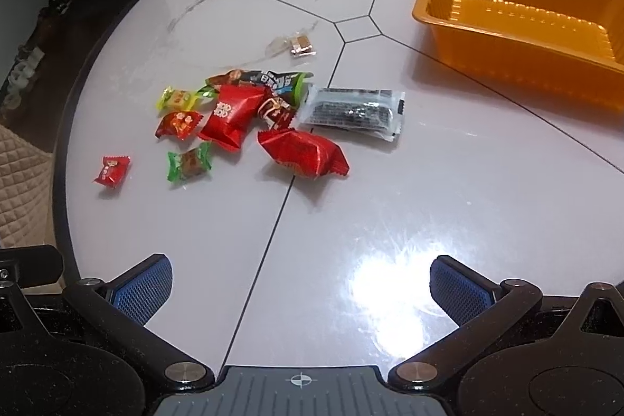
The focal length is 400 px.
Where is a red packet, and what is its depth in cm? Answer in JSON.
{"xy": [238, 102], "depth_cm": 35.0}
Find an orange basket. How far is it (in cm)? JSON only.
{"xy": [569, 30], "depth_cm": 38.7}
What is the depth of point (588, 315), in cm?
6.4
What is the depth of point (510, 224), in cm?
26.7
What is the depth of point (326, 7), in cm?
47.6
